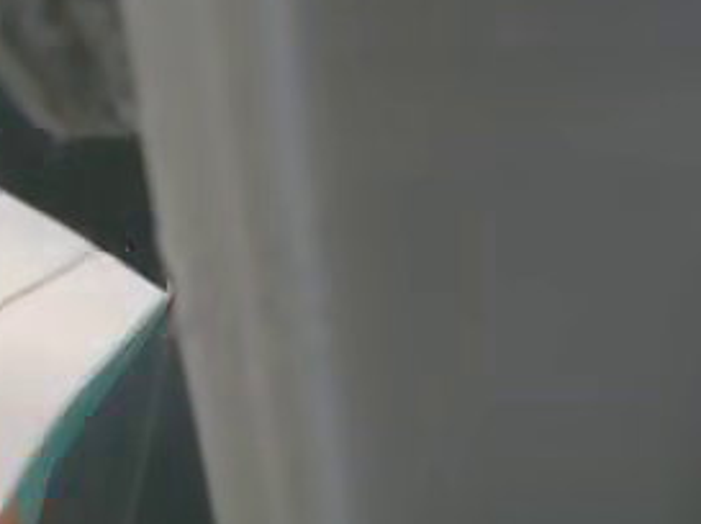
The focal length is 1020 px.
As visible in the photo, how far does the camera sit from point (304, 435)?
0.051 metres

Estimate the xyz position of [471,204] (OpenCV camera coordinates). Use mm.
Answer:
(5, -3, 46)

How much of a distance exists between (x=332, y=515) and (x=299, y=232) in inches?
0.63

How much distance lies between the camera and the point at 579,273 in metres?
0.047

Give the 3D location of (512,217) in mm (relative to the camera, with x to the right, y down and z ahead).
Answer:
(7, -2, 46)

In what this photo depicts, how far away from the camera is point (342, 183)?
0.046 metres

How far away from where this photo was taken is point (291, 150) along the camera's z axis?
0.045m

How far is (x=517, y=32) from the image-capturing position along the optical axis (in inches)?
1.67

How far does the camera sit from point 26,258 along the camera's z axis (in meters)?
0.541

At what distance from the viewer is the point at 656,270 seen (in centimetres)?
4.7

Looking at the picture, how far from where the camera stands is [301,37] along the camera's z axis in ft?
0.141

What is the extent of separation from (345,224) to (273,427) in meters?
0.012

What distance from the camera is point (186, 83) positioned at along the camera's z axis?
1.76 inches

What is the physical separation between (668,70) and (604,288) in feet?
0.034

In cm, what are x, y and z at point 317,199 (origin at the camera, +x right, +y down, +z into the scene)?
(-0.2, -0.3, 4.6)
